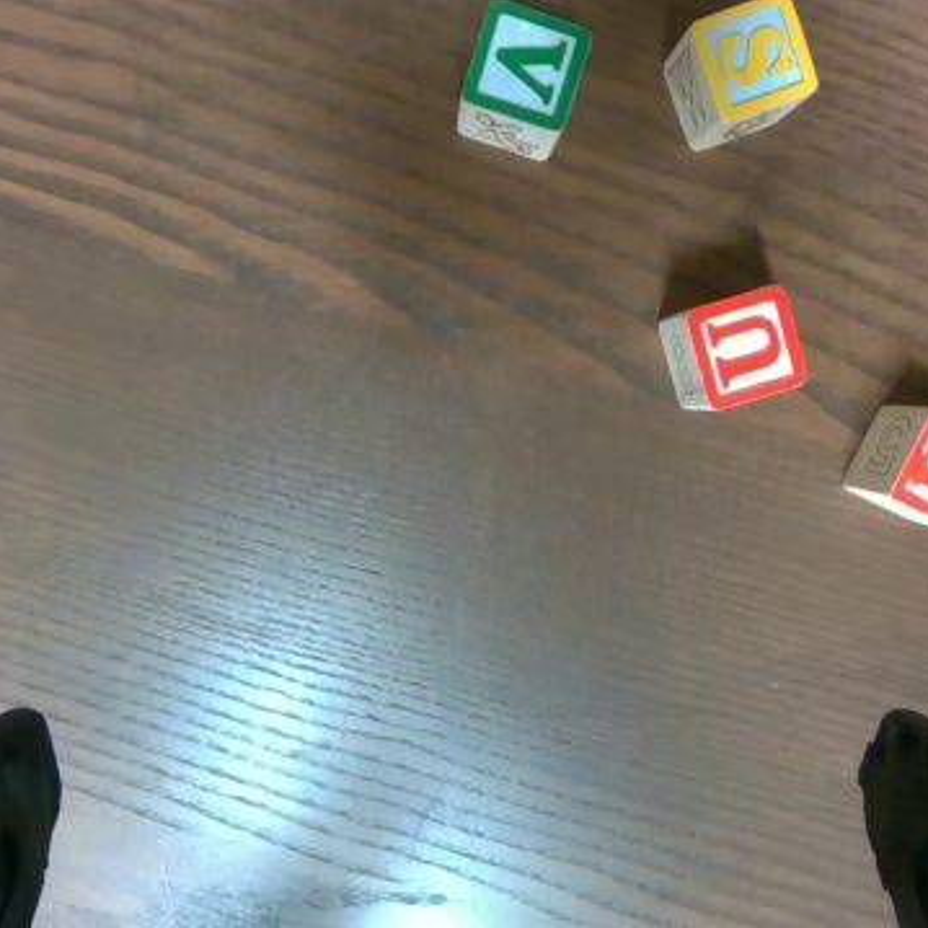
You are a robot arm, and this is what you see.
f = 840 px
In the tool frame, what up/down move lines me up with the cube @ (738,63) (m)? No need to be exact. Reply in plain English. In gripper coordinates, the vertical correction needed to align with the cube @ (738,63) is 0.07 metres up.
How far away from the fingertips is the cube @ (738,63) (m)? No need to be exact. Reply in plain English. The cube @ (738,63) is located 0.22 metres from the end effector's fingertips.
